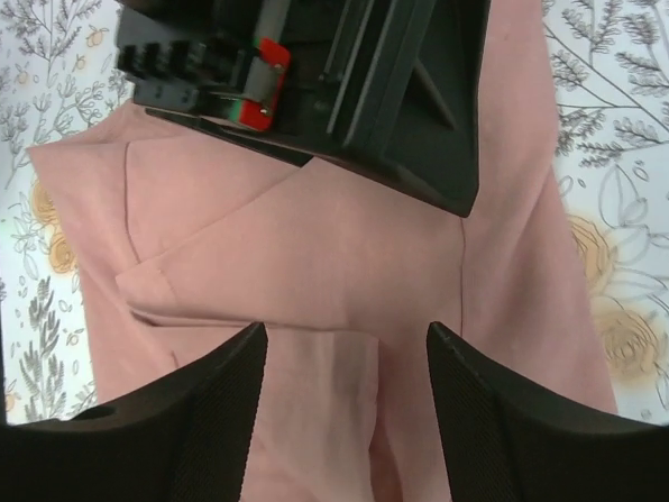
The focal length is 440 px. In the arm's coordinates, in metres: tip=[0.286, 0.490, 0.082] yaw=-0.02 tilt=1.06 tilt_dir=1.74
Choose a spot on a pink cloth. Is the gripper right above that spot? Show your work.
Pink cloth: pixel (200, 236)
Spot straight below the gripper: (386, 335)
Error right in the image ~ -0.102 m
Error up in the image ~ 0.053 m
Image right, in the arm's axes = (cos(yaw), sin(yaw)) = (cos(-0.02), sin(-0.02)) = (1.000, -0.020)
Image up, in the arm's axes = (-sin(yaw), cos(yaw)) = (0.020, 1.000)
Move = error right * image right + error up * image up = -0.102 * (1.000, -0.020) + 0.053 * (0.020, 1.000) = (-0.101, 0.055) m
Goal = tip + move = (0.286, 0.490) + (-0.101, 0.055) = (0.185, 0.545) m
Length of the move = sqrt((-0.101)**2 + 0.055**2) = 0.115 m
Lined up (within 0.02 m)? 0.115 >= 0.02, so no
